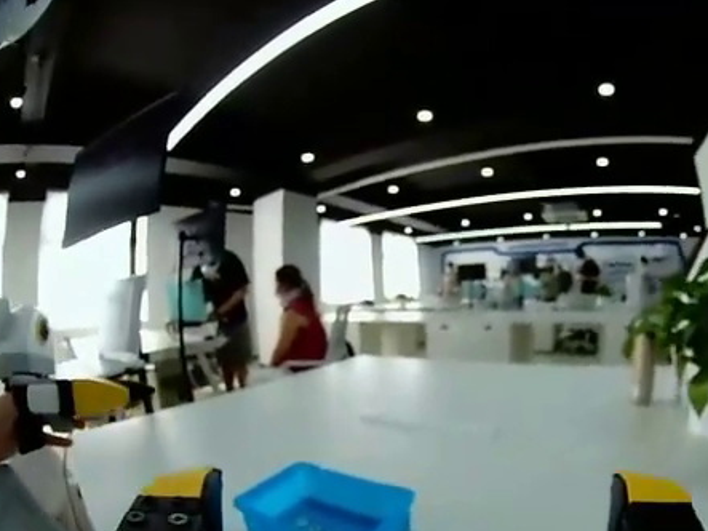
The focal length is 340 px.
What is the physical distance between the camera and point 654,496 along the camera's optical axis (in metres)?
0.05

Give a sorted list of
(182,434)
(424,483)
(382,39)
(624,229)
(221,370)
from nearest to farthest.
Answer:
(424,483), (182,434), (382,39), (221,370), (624,229)

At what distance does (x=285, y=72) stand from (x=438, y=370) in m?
2.53

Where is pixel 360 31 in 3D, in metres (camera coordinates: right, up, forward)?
(-0.039, 1.672, 1.994)

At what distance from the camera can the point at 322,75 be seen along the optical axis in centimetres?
250.3

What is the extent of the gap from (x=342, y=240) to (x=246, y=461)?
488.7 cm

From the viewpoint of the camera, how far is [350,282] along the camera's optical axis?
5330mm

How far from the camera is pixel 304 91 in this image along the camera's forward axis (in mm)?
2716

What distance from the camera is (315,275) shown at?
4612 millimetres

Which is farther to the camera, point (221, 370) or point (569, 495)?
point (221, 370)

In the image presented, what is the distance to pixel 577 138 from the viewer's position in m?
2.88

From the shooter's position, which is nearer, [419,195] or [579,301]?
[579,301]

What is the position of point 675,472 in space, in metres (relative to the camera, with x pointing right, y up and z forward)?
(0.427, -0.272, 0.232)

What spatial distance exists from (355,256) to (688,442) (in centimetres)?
520.0

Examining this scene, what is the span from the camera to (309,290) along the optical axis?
2.17 metres

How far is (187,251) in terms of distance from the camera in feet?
6.63

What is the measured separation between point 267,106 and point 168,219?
91.87 inches

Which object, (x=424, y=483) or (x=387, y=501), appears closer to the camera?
(x=387, y=501)

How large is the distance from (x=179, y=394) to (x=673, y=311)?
9.887 ft

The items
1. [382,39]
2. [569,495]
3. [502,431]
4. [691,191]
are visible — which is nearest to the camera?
[569,495]

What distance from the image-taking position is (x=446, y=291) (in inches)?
208.63

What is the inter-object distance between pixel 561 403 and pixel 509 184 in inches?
179.33

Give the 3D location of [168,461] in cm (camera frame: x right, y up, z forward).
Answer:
(-34.6, -32.1, 45.9)
